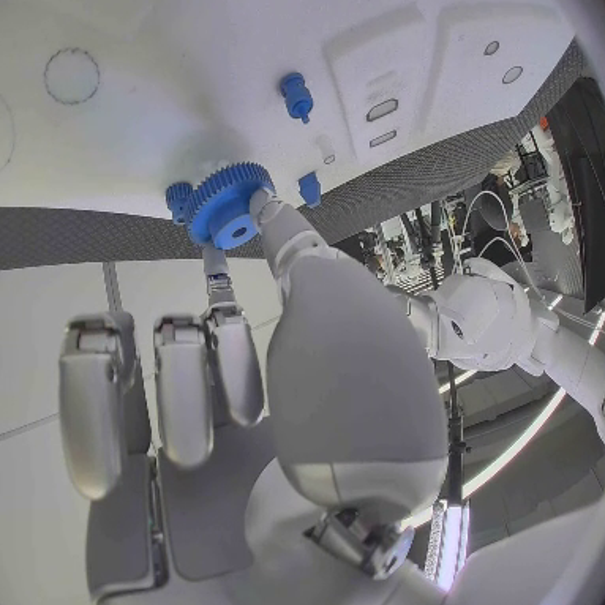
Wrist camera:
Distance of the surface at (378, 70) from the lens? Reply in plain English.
The surface at (378, 70) is at a depth of 8.8 cm.
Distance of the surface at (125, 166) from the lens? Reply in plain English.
The surface at (125, 166) is at a depth of 8.6 cm.
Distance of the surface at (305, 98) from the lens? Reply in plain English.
The surface at (305, 98) is at a depth of 8.8 cm.
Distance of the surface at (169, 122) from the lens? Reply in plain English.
The surface at (169, 122) is at a depth of 7.9 cm.
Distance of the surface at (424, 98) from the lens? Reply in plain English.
The surface at (424, 98) is at a depth of 11.7 cm.
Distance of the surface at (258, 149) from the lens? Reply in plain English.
The surface at (258, 149) is at a depth of 13.3 cm.
